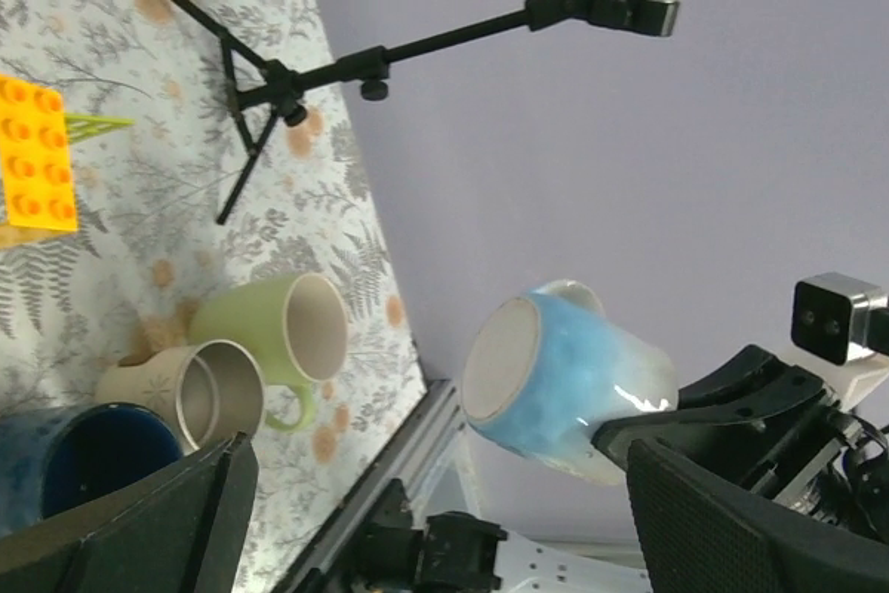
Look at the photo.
The sideways correction needed to align the end effector with the pale green handled mug near 279,315 is 4.4in to the left.
The distance separating the navy mug near 39,445 from the fingertips is 9.7in.
